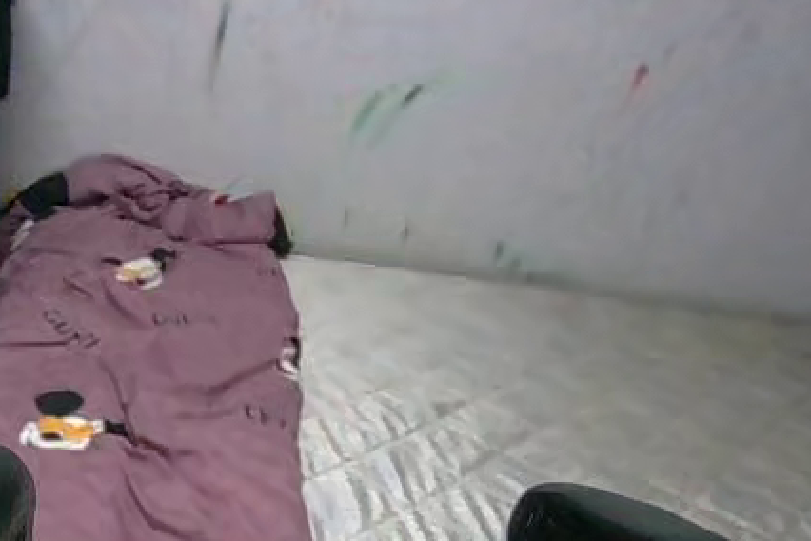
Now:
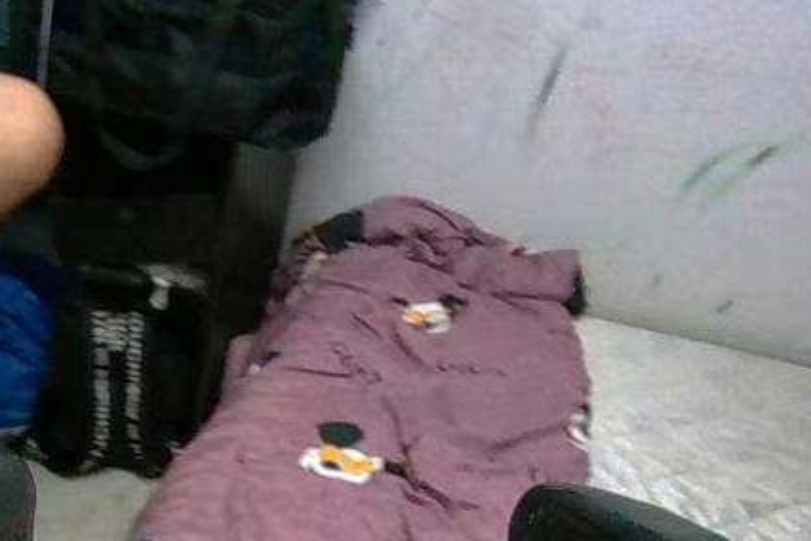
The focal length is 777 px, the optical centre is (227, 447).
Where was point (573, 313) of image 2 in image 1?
[280, 253]
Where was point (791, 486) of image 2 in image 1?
[469, 385]
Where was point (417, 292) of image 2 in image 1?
[128, 249]
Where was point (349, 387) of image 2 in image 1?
[65, 354]
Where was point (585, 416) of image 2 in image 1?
[295, 349]
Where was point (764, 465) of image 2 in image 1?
[448, 370]
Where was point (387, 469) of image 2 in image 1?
[108, 430]
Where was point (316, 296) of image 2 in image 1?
[26, 265]
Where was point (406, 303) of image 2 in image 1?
[118, 262]
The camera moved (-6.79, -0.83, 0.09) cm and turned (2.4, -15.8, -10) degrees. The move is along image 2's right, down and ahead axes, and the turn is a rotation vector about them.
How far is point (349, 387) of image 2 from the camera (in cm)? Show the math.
Match in image 1: (65, 354)
Lens distortion: small
With the camera's turn undone = (65, 354) rotated by (-2.4, 15.8, 10) degrees = (296, 381)
Shift in x = 296 − 349 = -53 px
Pixels from centre = 296 − 227 = 69 px
Depth = (focal length × move right − pixels from centre × move ahead) / shift = (777 × (-6.79) − 69 × 0.09) / (-53) = (-5275.83 − 6.21) / (-53) = -5282.04 / (-53) = 99.7 cm
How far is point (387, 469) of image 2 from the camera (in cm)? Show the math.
Match in image 1: (108, 430)
Lens distortion: small
With the camera's turn undone = (108, 430) rotated by (-2.4, 15.8, 10) degrees = (325, 461)
Shift in x = 325 − 387 = -62 px
Pixels from centre = 325 − 227 = 98 px
Depth = (focal length × move right − pixels from centre × move ahead) / shift = (777 × (-6.79) − 98 × 0.09) / (-62) = (-5275.83 − 8.82) / (-62) = -5284.65 / (-62) = 85.2 cm
